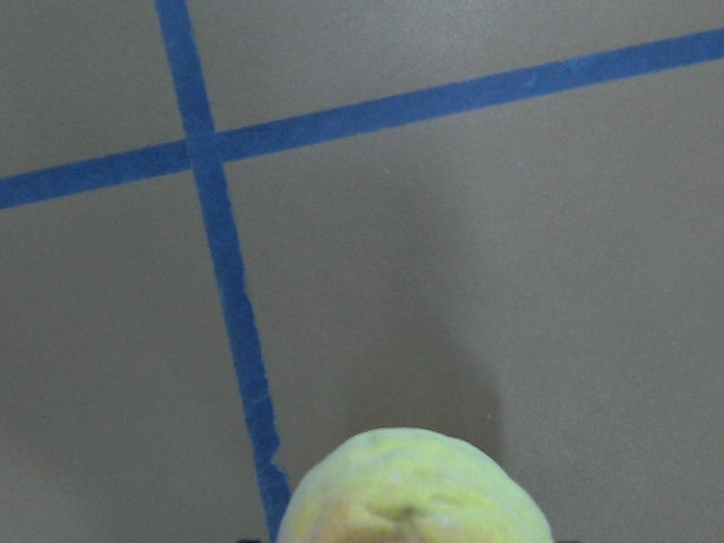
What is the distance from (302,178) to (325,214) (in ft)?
0.046

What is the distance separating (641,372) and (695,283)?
35mm

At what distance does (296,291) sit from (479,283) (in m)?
0.060

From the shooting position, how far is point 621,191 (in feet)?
0.564

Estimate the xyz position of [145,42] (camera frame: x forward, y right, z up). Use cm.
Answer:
(16.9, -7.0, 7.4)

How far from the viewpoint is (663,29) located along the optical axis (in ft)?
0.561

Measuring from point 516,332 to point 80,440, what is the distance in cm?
14.8

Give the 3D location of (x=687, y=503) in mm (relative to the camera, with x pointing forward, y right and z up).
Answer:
(175, 109, -79)

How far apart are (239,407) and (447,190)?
3.90 inches

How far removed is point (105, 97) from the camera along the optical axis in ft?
0.555

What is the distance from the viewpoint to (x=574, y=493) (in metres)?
0.174

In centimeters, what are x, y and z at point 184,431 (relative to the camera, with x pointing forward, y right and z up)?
(17.2, -5.8, -5.3)

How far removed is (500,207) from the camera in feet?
0.563

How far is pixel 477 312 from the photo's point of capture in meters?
0.172

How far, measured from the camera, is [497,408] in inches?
6.81

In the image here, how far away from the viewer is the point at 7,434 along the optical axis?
171 mm

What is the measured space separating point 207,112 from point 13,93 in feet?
0.209

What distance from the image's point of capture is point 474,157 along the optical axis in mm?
171
